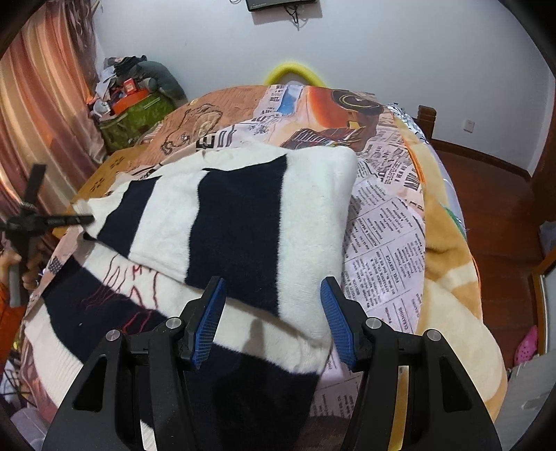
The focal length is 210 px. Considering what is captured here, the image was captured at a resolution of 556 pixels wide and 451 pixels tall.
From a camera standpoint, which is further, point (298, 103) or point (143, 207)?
point (298, 103)

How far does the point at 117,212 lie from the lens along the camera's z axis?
26.8 cm

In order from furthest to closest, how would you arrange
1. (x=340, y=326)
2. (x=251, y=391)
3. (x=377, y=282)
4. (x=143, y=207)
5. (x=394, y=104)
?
1. (x=394, y=104)
2. (x=143, y=207)
3. (x=377, y=282)
4. (x=251, y=391)
5. (x=340, y=326)

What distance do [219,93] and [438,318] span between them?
0.82 m

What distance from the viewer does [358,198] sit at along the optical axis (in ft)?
0.71

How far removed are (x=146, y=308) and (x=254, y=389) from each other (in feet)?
0.41

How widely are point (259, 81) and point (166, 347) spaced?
1527 mm

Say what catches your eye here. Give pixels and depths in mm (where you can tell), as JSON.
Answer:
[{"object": "wooden floor", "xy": [493, 201]}, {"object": "yellow blanket", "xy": [448, 278], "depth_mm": 155}]

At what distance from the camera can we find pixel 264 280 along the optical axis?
153 millimetres

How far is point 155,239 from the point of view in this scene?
21.2 centimetres

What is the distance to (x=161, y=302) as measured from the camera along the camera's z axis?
182mm

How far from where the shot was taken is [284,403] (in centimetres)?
11.3

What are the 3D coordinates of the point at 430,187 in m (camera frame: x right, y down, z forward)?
(0.264, -0.071, 0.282)

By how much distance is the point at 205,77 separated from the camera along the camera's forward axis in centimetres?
121.8

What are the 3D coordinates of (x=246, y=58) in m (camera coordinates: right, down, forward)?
(-0.158, -1.116, 1.057)

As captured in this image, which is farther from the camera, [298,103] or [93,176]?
[93,176]

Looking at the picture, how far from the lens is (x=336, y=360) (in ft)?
0.44

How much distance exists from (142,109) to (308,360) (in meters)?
1.70
